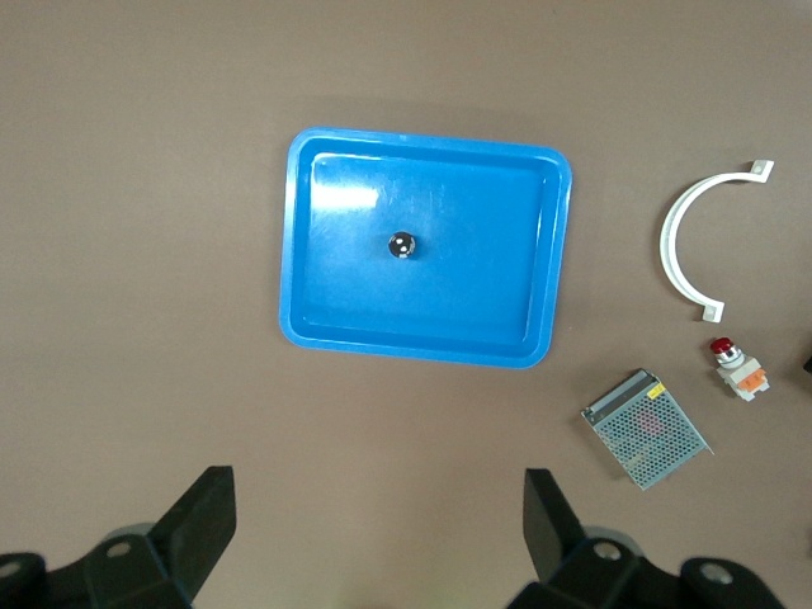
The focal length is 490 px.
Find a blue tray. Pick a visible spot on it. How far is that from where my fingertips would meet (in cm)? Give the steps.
Where the fingertips would meet: pixel (379, 495), depth ≈ 16.4 cm
Blue tray: pixel (480, 208), depth ≈ 60.7 cm
Ahead = object depth - fingertip depth = 60.7 - 16.4 = 44.3 cm
Right of the fingertips ≈ 9.7 cm
Down from the fingertips ≈ -18.7 cm
Straight-line distance = √(ahead² + right² + down²) = √(44.3² + 9.7² + (-18.7)²) = 49.1 cm
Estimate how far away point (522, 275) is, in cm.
61.8
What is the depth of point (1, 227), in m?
0.63
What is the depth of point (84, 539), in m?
0.69
